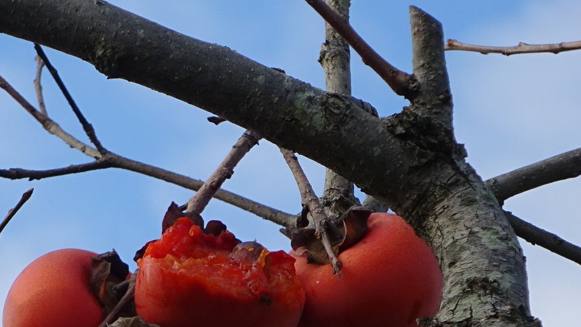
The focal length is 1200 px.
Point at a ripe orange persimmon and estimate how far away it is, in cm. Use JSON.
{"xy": [215, 286], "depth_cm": 54.0}
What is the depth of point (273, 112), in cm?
55.2
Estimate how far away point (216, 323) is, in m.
0.545
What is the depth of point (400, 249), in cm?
56.9
